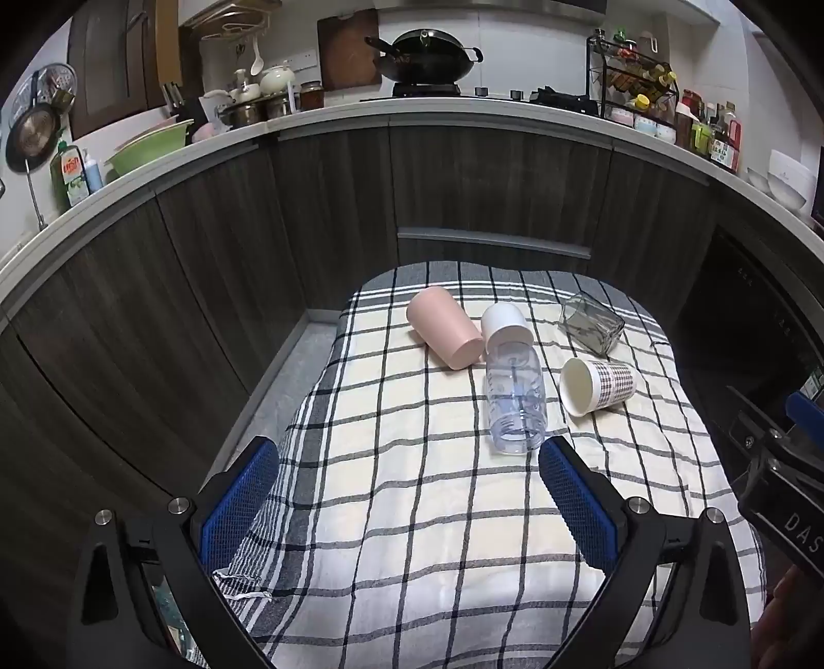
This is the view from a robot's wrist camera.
(1) If the robot picked up the checked cloth seen at (399, 542), which horizontal direction would it need to carry it to reach the white cup seen at (590, 384)?
Solution: Right
(2) Would you say the checked cloth seen at (399, 542) is farther from the viewer than the pink cup seen at (439, 319), or closer to the viewer?
Solution: Closer
(3) The pink cup seen at (439, 319) wider than 10 centimetres? Reply YES or NO.
Solution: NO
(4) I need the pink cup seen at (439, 319) at the white cup seen at (590, 384). Do I move it left or right in the picture?
Solution: Right
(5) Relative to the checked cloth seen at (399, 542), is the white cup seen at (590, 384) up or down in the image?
Solution: Up
(6) Using the checked cloth seen at (399, 542) as the anchor, which vertical direction in the image is the pink cup seen at (439, 319)? Answer up or down.
Solution: Up
